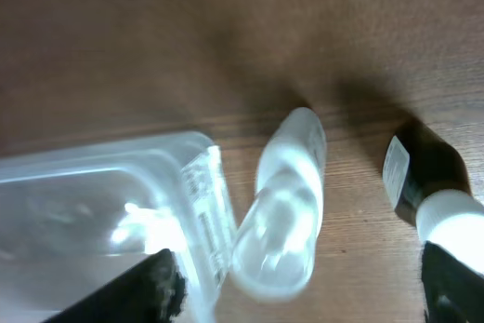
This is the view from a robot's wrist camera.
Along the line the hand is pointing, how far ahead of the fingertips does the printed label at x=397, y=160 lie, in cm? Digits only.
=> 9.9
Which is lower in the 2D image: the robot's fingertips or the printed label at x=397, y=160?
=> the robot's fingertips
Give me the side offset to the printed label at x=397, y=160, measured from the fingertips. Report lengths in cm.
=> right: 6.9
